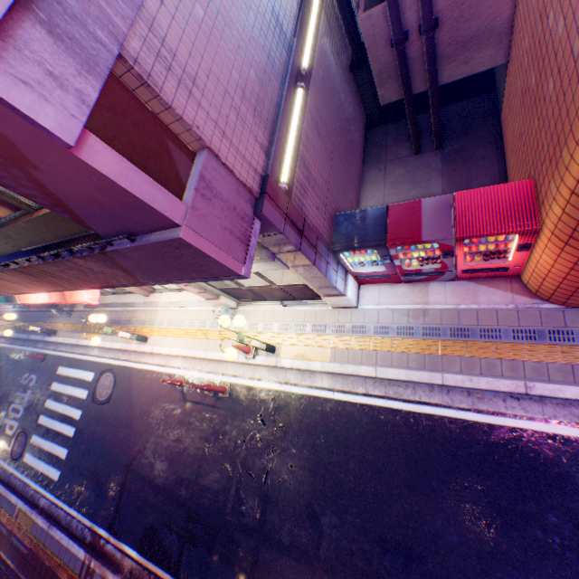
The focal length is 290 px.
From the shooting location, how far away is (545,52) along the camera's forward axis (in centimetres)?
382

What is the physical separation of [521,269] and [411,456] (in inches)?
173

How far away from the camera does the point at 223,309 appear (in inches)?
353

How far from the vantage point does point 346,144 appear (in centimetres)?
788

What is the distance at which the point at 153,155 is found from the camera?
12.6 feet

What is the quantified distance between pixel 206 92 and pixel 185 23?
0.65 meters

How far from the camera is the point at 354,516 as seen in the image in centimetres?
618

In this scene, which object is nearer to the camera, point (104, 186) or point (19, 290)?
point (104, 186)

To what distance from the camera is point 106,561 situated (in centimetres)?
872

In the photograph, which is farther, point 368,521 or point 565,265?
point 368,521

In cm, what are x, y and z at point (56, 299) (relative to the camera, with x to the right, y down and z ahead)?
(-807, 36, 1002)

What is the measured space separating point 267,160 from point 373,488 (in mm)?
6821

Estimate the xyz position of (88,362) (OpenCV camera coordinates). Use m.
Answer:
(-9.05, 3.27, 13.02)

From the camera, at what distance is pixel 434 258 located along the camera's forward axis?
603 cm

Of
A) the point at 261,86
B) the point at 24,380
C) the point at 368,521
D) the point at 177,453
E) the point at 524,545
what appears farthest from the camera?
the point at 24,380

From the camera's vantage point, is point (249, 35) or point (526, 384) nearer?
point (249, 35)

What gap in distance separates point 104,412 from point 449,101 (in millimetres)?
15920

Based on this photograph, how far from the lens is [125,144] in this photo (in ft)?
12.3

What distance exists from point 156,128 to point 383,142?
7.68 meters

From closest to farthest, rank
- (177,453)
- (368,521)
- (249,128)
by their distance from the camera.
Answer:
(249,128), (368,521), (177,453)

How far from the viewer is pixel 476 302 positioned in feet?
20.6

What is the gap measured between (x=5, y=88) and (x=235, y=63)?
287 cm

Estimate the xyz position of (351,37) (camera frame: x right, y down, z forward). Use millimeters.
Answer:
(1616, -6568, 7547)
